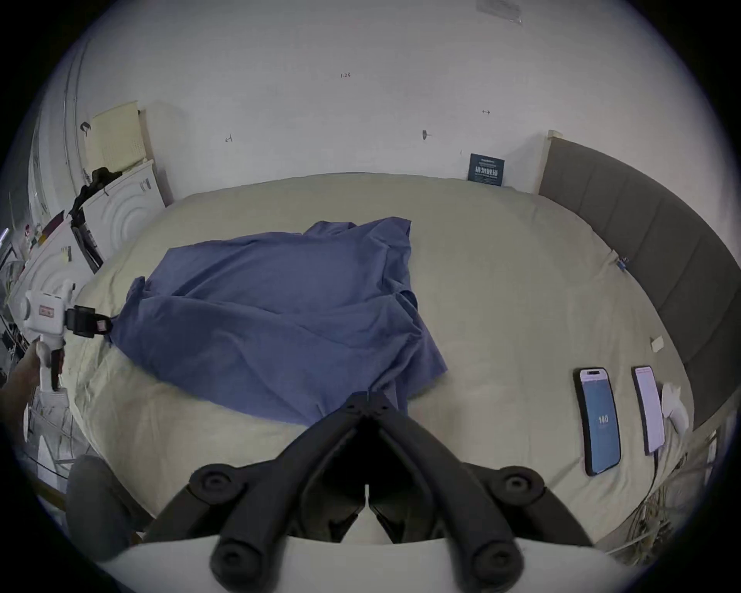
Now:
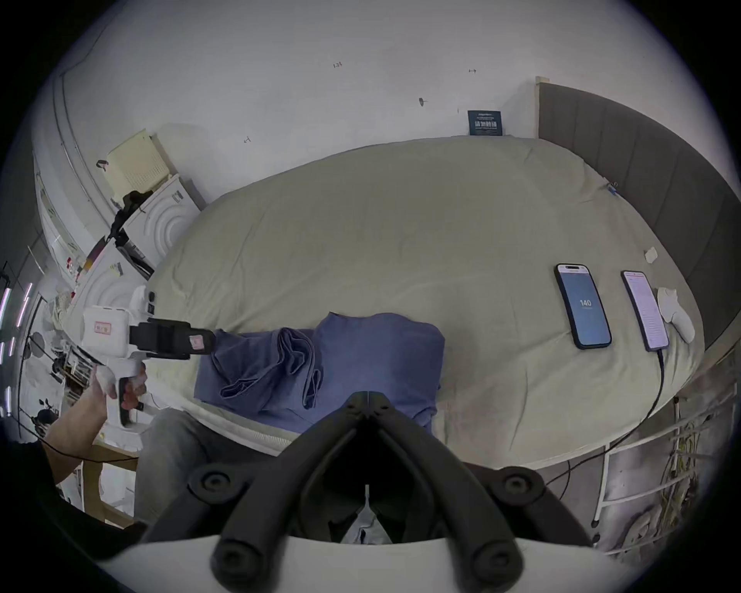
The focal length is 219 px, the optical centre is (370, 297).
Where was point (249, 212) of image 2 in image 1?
[206, 223]
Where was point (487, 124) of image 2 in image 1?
[488, 171]
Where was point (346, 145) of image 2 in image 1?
[333, 167]
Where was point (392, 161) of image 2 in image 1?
[382, 195]
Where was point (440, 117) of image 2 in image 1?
[442, 156]
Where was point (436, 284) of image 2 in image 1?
[433, 401]
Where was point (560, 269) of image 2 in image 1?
[582, 376]
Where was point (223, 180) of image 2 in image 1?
[196, 178]
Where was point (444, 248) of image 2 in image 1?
[446, 338]
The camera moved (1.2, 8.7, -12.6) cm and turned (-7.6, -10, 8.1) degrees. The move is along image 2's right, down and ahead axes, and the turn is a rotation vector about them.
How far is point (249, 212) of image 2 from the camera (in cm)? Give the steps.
Match in image 1: (206, 223)
Lens distortion: too large to triangulate
Depth ~ 73.2 cm
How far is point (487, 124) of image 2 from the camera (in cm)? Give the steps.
Match in image 1: (488, 171)
Lens distortion: too large to triangulate
Depth ~ 76.8 cm
